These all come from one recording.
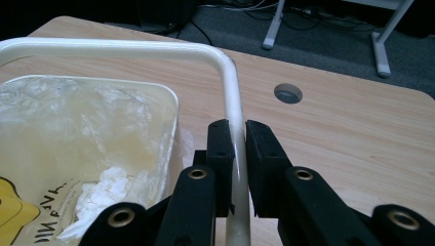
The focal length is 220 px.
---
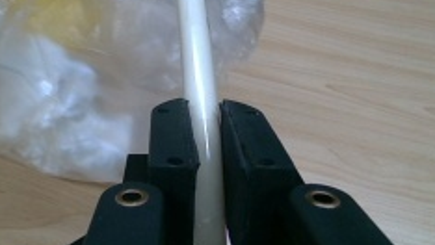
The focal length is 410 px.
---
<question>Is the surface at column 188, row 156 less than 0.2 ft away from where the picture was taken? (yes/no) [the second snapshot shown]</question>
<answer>no</answer>
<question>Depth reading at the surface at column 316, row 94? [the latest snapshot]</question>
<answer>From where the picture was taken, the surface at column 316, row 94 is about 1.1 ft away.</answer>
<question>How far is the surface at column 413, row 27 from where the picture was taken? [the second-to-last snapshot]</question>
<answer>Relative to the camera, the surface at column 413, row 27 sits at a depth of 5.5 ft.</answer>
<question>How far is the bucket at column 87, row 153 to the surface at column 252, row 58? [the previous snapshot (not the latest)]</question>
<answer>The straight-line distance between the bucket at column 87, row 153 and the surface at column 252, row 58 is 1.1 ft.</answer>
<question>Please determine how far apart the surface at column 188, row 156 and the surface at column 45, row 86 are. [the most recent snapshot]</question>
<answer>A straight line from the surface at column 188, row 156 to the surface at column 45, row 86 would be 0.6 ft long.</answer>
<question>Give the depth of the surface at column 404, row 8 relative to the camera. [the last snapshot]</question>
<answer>The surface at column 404, row 8 sits 1.4 ft from the camera.</answer>
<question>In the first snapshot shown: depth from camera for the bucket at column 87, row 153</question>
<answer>The bucket at column 87, row 153 is at a depth of 0.7 ft.</answer>
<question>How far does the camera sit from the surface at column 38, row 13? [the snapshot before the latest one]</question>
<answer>The surface at column 38, row 13 sits 4.0 ft from the camera.</answer>
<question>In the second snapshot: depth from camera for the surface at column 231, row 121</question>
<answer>The surface at column 231, row 121 appears at a camera distance of 0.3 ft.</answer>
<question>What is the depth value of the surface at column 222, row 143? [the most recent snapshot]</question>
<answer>In camera coordinates, the surface at column 222, row 143 has a depth of 0.3 ft.</answer>
